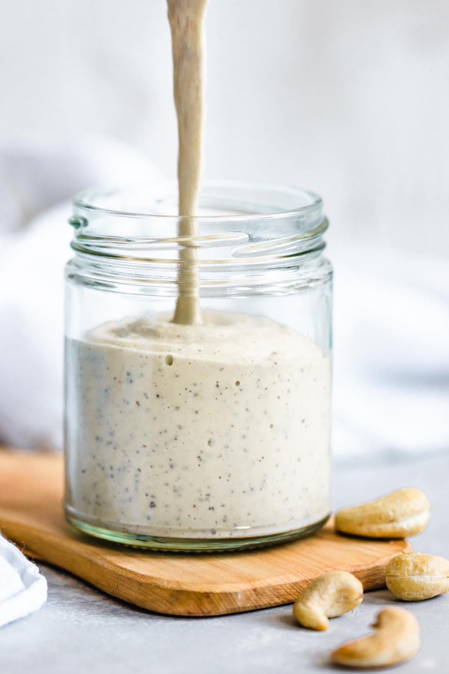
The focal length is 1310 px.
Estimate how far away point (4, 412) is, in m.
0.457
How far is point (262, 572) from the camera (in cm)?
33.1
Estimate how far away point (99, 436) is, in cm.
34.4
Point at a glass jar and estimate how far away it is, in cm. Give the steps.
Location: (205, 380)
Edge pixels: (195, 550), (205, 183)
Apparent span = √((205 - 195)² + (550 - 183)²) = 367 px
True span ≈ 9.5 cm
Depth = focal length · true span / apparent span = 1310 · 9.5 / 367 = 33.9 cm
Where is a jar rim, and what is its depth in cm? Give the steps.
Location: (172, 185)
Edge pixels: (72, 201), (321, 199)
Apparent span = √((321 - 72)² + (201 - 199)²) = 249 px
True span ≈ 7.2 cm
Depth = focal length · true span / apparent span = 1310 · 7.2 / 249 = 37.9 cm
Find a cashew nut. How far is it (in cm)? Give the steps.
Location: (387, 516)
Edge pixels: (335, 524), (429, 508)
Apparent span = √((429 - 335)² + (524 - 508)²) = 95 px
True span ≈ 2.6 cm
Depth = focal length · true span / apparent span = 1310 · 2.6 / 95 = 35.9 cm
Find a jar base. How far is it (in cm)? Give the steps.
Location: (192, 543)
Edge pixels: (67, 521), (323, 525)
Apparent span = √((323 - 67)² + (525 - 521)²) = 256 px
True span ≈ 6.7 cm
Depth = focal length · true span / apparent span = 1310 · 6.7 / 256 = 34.3 cm
